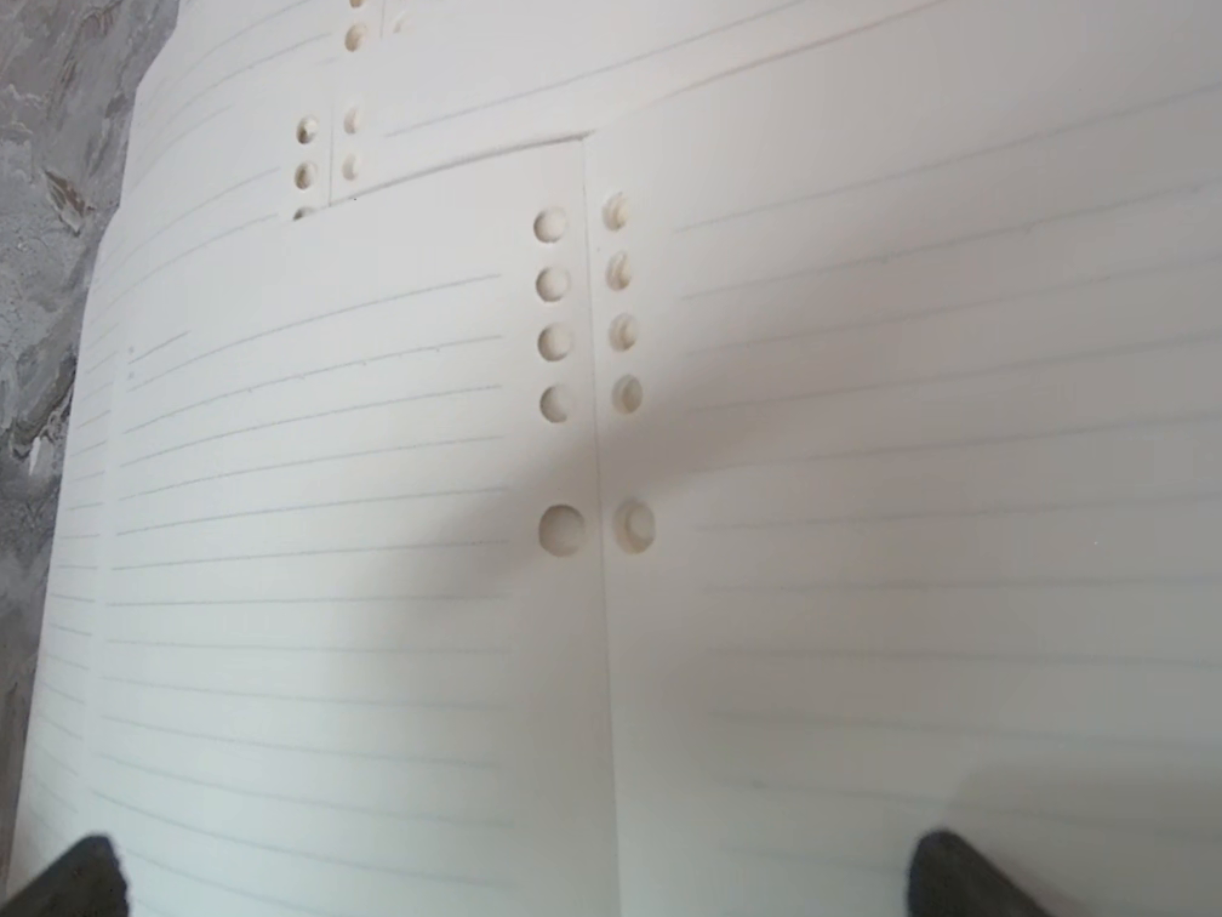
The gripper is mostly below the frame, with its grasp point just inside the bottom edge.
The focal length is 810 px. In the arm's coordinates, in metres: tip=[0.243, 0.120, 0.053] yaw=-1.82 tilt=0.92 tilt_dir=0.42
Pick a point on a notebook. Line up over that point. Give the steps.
Notebook: at (1048, 457)
Spot straight below the gripper: (658, 836)
Gap right in the image ≈ 0.052 m
Gap up in the image ≈ 0.045 m
Image right, in the arm's axes = (cos(yaw), sin(yaw)) = (cos(-1.82), sin(-1.82)) = (-0.247, -0.969)
Image up, in the arm's axes = (-sin(yaw), cos(yaw)) = (0.969, -0.247)
Move = gap right × image right + gap up × image up = 0.052 × (-0.247, -0.969) + 0.045 × (0.969, -0.247) = (0.031, -0.062) m
New position = tip + move = (0.243, 0.120) + (0.031, -0.062) = (0.274, 0.058) m
Distance to move = √(0.031² + (-0.062)²) = 0.069 m
Lined up to begin with (within 0.02 m)? 0.069 ≥ 0.02, so no
